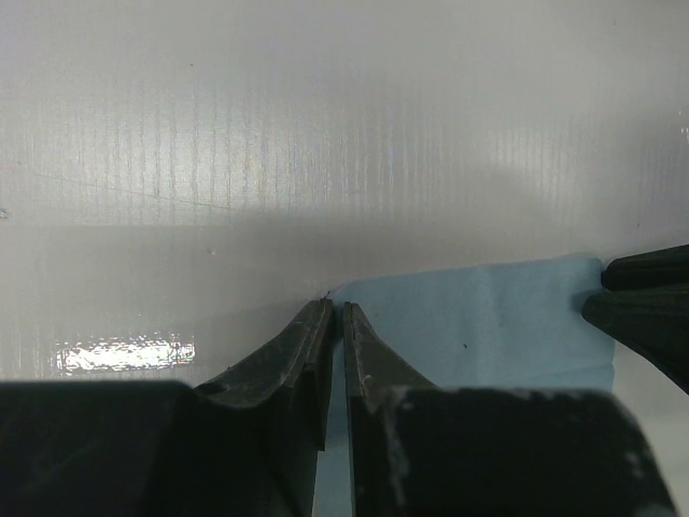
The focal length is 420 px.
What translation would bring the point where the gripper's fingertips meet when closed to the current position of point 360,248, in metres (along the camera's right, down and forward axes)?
(0.009, -0.021, 0.005)

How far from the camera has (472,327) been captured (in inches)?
6.64

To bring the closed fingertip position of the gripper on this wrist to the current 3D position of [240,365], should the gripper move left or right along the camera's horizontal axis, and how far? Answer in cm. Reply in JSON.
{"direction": "left", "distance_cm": 1.8}

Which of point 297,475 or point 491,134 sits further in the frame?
point 491,134

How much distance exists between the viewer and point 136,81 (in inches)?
5.21

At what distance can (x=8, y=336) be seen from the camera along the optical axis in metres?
0.131

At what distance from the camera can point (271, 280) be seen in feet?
0.486

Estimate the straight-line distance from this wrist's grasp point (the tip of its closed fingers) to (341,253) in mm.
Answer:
20

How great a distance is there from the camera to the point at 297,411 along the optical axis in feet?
0.268

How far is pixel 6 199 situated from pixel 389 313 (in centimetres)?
13.0

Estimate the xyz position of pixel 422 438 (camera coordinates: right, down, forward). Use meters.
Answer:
(0.005, 0.013, 0.031)

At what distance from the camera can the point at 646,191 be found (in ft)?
0.597

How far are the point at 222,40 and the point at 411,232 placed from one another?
0.092 meters

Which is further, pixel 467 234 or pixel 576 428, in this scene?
pixel 467 234

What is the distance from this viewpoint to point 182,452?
0.037 meters

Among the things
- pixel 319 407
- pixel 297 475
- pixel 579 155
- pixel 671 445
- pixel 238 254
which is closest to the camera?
pixel 297 475

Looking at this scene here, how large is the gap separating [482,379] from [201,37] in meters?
0.163

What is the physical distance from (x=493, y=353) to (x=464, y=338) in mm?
15

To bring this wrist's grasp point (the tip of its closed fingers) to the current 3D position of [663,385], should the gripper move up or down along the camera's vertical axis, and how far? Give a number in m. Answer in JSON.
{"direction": "down", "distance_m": 0.041}

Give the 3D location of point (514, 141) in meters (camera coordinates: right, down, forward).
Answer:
(0.065, -0.048, 0.165)

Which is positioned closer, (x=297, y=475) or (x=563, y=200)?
(x=297, y=475)

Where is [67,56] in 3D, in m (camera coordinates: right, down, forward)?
(-0.086, -0.063, 0.127)

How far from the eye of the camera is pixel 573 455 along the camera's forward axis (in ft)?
0.098

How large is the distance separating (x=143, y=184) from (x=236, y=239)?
0.034 metres

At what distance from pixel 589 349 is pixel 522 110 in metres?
0.106

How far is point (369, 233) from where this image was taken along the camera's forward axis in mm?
155

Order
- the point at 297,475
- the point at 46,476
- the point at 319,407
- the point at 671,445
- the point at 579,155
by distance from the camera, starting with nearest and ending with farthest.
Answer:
the point at 46,476, the point at 297,475, the point at 319,407, the point at 579,155, the point at 671,445
